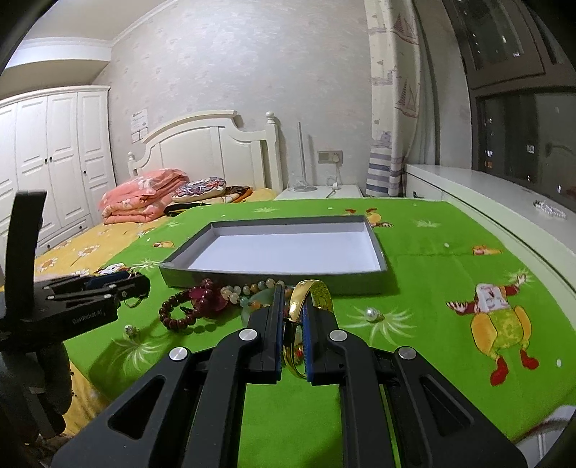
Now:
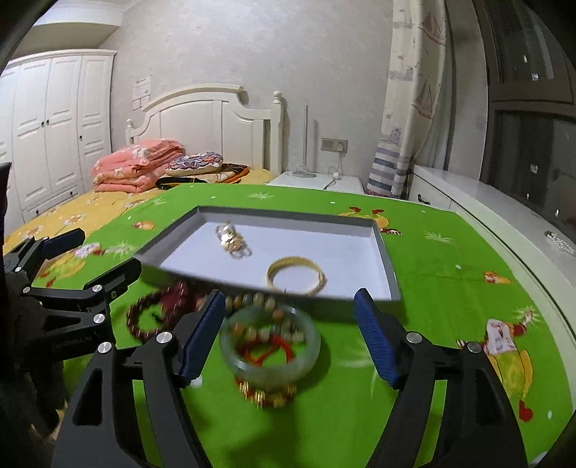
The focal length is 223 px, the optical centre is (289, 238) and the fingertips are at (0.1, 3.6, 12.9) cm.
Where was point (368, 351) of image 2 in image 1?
[364, 316]
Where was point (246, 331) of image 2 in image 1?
[262, 305]
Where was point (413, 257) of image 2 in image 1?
[403, 242]
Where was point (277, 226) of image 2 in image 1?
[281, 231]
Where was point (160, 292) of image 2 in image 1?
[187, 291]
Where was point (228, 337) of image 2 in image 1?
[248, 311]
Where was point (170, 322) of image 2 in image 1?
[200, 309]
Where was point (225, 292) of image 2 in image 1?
[244, 283]
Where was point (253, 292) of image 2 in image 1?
[266, 278]
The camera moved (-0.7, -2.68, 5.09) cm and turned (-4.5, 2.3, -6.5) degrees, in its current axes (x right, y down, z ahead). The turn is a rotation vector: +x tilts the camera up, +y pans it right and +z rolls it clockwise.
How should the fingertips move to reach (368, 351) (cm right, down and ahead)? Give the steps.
In image 1: (364, 316)
Lens distortion: too large to triangulate
Depth by eye ≈ 16.1 cm
Right of the camera ≈ 6.6 cm
Down from the camera ≈ 9.5 cm
From the fingertips = (right, down, depth) − fingertips = (6.6, 9.5, 16.1) − (0.1, 3.6, 12.9) = (6.5, 5.9, 3.2) cm
If I closed now, would that point be between the fingertips? no
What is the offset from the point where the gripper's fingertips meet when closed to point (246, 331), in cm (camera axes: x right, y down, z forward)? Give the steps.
In image 1: (262, 305)
Lens distortion: too large to triangulate
Depth by eye ≈ 16.0 cm
Right of the camera ≈ -3.4 cm
Down from the camera ≈ 7.2 cm
From the fingertips = (right, down, depth) − fingertips = (-3.4, 7.2, 16.0) − (0.1, 3.6, 12.9) = (-3.5, 3.6, 3.1) cm
If I closed now, would that point be between the fingertips? no
